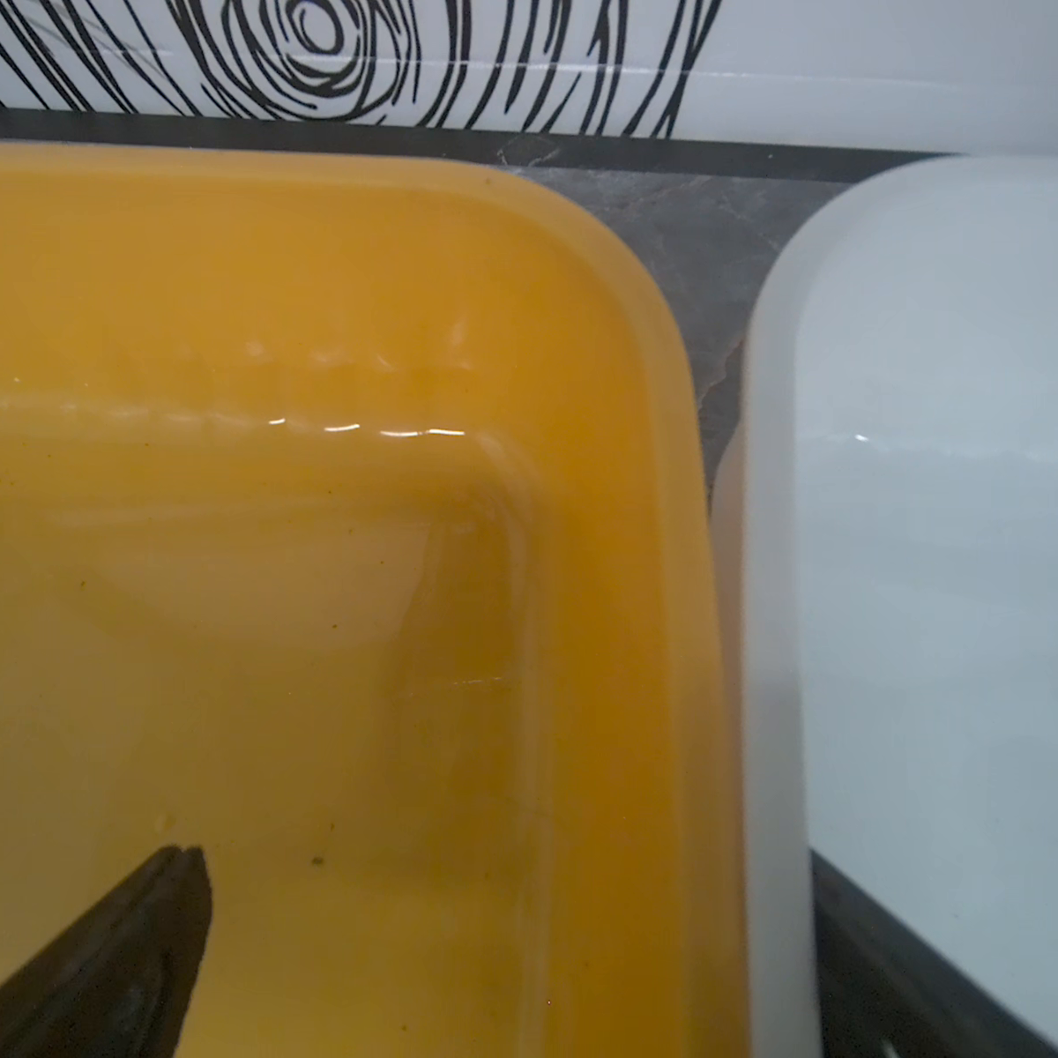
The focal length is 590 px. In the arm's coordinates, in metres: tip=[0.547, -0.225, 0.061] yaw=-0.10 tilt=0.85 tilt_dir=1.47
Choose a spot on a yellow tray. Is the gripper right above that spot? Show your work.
Yellow tray: pixel (645, 368)
Spot straight below the gripper: (475, 843)
Offset right in the picture ≈ 0.029 m
Offset up in the picture ≈ 0.074 m
Picture right, in the arm's axes = (cos(yaw), sin(yaw)) = (cos(-0.10), sin(-0.10)) = (0.995, -0.100)
Picture up, in the arm's axes = (-sin(yaw), cos(yaw)) = (0.100, 0.995)
Move = offset right × picture right + offset up × picture up = 0.029 × (0.995, -0.100) + 0.074 × (0.100, 0.995) = (0.036, 0.071) m
Target = tip + move = (0.547, -0.225) + (0.036, 0.071) = (0.583, -0.154) m
Distance to move = √(0.036² + 0.071²) = 0.080 m
Lined up (within 0.02 m)? 0.080 ≥ 0.02, so no
